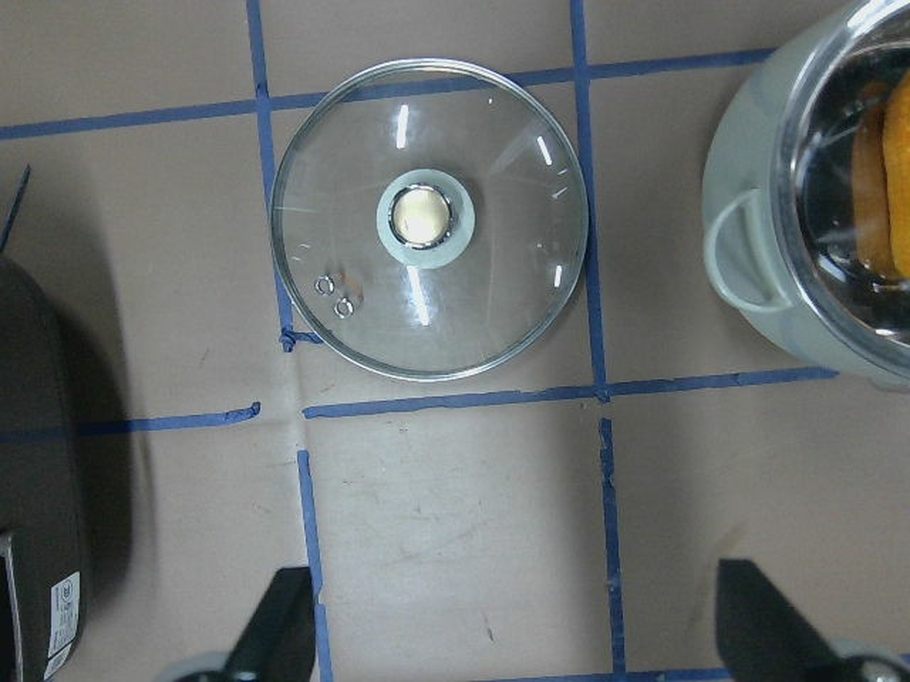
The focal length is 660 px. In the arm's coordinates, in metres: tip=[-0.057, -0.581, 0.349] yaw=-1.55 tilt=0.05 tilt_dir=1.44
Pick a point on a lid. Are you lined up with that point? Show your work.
Lid: at (431, 206)
Where the gripper would land: (496, 372)
Offset right in the picture ≈ -0.044 m
Offset up in the picture ≈ 0.121 m
Picture right, in the arm's axes = (cos(yaw), sin(yaw)) = (cos(-1.55), sin(-1.55)) = (0.021, -1.000)
Picture up, in the arm's axes = (-sin(yaw), cos(yaw)) = (1.000, 0.021)
Move = offset right × picture right + offset up × picture up = -0.044 × (0.021, -1.000) + 0.121 × (1.000, 0.021) = (0.120, 0.047) m
Goal = tip + move = (-0.057, -0.581) + (0.120, 0.047) = (0.063, -0.534) m
Length of the move = √(0.120² + 0.047²) = 0.129 m
Lined up (within 0.02 m)? 0.129 ≥ 0.02, so no
